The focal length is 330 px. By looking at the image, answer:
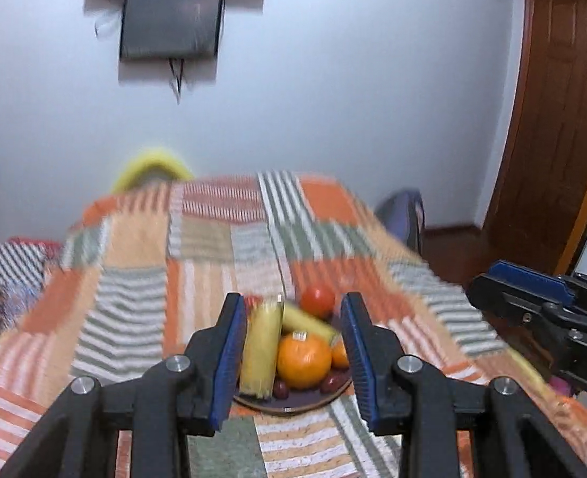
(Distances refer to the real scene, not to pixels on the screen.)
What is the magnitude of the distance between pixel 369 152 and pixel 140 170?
3.688 feet

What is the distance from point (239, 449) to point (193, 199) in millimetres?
507

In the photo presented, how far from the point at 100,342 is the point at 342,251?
1.479ft

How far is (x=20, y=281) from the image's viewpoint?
62.7 cm

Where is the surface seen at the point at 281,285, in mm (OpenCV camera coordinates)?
(-20, 76, 533)

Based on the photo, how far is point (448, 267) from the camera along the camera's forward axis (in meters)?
1.80

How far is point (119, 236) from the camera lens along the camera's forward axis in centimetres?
54.7

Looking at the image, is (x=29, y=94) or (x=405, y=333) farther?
(x=29, y=94)

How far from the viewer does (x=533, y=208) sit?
1.70m

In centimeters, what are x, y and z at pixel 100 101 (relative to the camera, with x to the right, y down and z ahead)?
(-80.1, -55.1, 108.7)

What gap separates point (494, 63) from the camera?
160.3 cm

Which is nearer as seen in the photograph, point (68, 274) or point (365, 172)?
point (68, 274)

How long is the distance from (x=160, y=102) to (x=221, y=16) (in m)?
0.43

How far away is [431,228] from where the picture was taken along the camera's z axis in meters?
2.09

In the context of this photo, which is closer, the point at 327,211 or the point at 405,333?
the point at 405,333

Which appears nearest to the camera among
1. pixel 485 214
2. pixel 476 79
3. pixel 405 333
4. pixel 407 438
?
pixel 407 438

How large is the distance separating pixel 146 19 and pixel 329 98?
0.89 m

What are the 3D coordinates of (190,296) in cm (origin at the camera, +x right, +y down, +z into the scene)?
(-16.3, 9.3, 49.8)

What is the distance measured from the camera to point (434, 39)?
1410mm

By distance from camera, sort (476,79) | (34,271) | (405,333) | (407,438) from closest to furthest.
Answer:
(407,438) < (405,333) < (34,271) < (476,79)

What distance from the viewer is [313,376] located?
0.34 meters

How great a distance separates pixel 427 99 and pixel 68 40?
70.78 inches

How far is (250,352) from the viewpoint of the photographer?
1.122 ft
